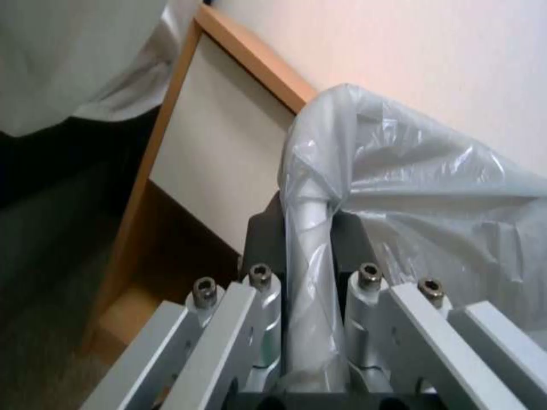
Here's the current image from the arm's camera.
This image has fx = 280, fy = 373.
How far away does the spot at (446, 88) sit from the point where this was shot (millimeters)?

552 mm

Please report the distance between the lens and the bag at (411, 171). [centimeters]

14.1 cm

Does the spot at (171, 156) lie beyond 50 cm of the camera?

no

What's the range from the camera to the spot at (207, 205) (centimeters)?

32.4 cm

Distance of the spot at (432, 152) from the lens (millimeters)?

138 mm

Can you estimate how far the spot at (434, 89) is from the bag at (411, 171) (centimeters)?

51.1 cm

